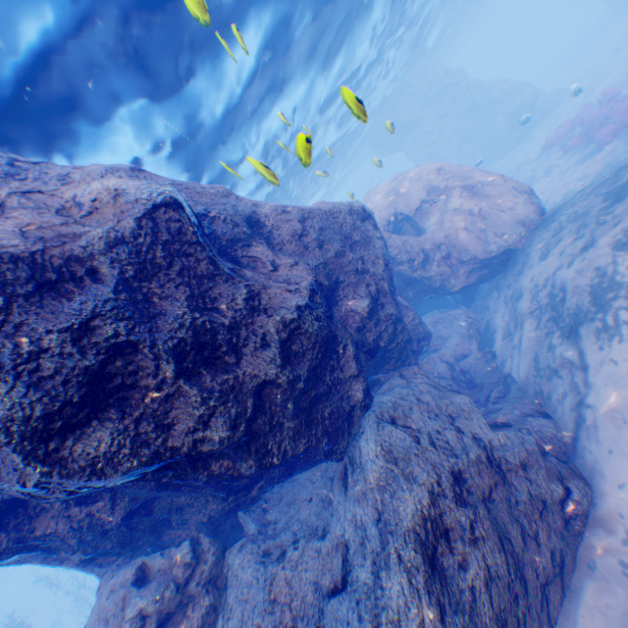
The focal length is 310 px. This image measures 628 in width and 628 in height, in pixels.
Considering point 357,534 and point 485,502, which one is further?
point 485,502

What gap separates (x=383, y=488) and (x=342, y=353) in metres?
2.34

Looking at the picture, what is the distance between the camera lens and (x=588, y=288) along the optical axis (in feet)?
21.4

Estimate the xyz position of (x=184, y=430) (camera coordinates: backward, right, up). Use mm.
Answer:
(-3719, -1528, -1377)

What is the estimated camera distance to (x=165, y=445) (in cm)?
354

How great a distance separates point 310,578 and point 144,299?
4447 mm

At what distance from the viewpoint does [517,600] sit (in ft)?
13.6

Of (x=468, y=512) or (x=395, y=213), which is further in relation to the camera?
(x=395, y=213)

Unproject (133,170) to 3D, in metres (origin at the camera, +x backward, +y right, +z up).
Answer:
(-6.29, -3.61, 2.88)

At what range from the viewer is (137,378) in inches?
143

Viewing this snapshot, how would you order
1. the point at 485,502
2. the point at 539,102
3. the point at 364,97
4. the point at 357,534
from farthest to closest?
the point at 539,102 → the point at 364,97 → the point at 485,502 → the point at 357,534

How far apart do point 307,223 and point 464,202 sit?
703cm

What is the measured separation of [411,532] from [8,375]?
4.92 m

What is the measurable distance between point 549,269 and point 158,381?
9.21 m

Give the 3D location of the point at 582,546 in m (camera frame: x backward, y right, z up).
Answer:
(-5.06, 4.33, -3.74)

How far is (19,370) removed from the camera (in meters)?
3.02

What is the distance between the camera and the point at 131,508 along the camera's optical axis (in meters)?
4.96

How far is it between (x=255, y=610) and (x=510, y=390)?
7215mm

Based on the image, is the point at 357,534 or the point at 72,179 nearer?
the point at 357,534

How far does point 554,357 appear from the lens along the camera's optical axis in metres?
6.87

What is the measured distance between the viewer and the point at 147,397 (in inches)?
145

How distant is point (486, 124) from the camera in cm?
3197

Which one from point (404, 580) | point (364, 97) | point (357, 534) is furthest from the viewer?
point (364, 97)
